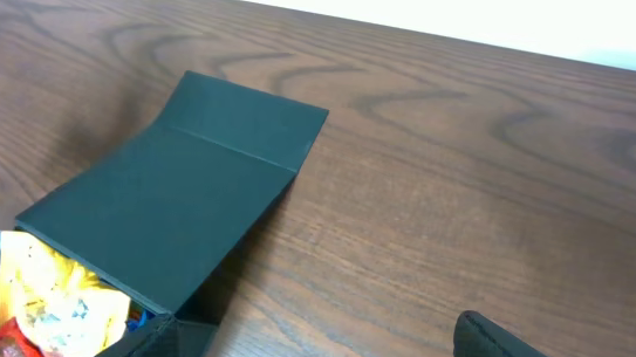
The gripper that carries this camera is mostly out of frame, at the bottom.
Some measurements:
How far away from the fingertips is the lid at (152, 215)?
297 millimetres
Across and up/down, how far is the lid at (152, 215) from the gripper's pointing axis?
149 millimetres to the left / 85 millimetres down
